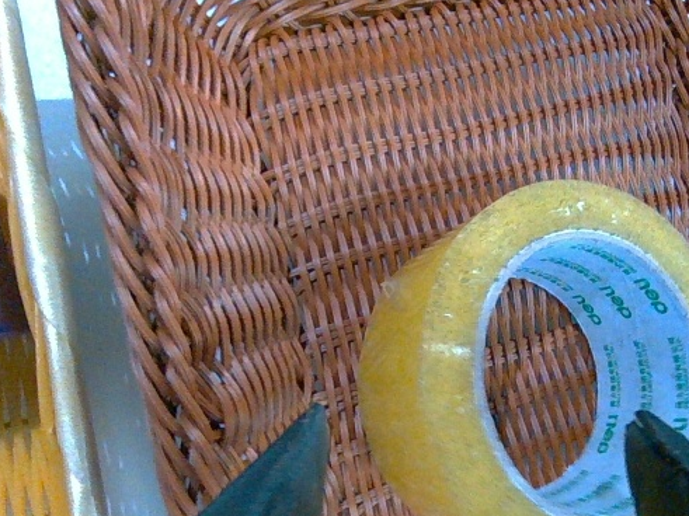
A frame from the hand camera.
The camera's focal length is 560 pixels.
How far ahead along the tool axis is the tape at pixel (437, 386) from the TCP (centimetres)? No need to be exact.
Around 3 cm forward.
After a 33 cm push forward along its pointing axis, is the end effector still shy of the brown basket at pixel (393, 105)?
no
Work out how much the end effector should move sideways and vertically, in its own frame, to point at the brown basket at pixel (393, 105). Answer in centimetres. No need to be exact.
Move 2 cm left and 3 cm up.
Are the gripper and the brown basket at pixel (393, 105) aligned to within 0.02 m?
no
